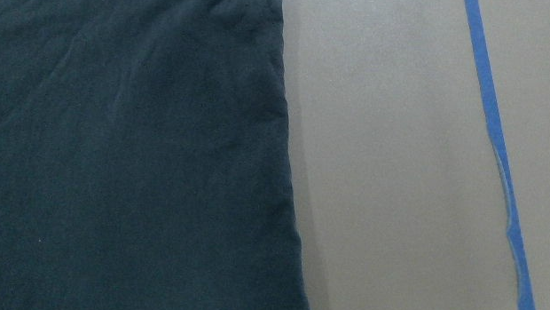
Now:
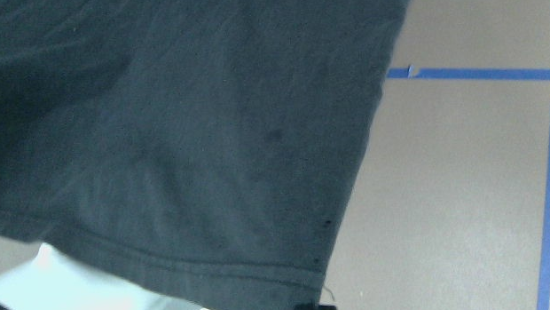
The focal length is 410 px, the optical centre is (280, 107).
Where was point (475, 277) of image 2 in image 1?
out of view
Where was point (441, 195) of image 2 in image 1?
out of view
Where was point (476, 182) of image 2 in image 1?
out of view
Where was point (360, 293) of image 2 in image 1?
out of view
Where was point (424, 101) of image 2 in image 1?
out of view
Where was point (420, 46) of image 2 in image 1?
out of view
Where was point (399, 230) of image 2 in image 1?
out of view
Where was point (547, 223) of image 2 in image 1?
out of view
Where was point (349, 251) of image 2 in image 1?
out of view
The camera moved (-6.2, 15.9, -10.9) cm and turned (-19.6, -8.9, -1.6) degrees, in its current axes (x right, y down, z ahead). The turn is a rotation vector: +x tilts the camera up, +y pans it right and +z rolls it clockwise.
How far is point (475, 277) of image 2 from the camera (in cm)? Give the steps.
In image 1: out of view, so can't triangulate
Estimated depth ≈ 37.7 cm
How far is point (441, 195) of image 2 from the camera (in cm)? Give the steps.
In image 1: out of view, so can't triangulate
Estimated depth ≈ 38.4 cm
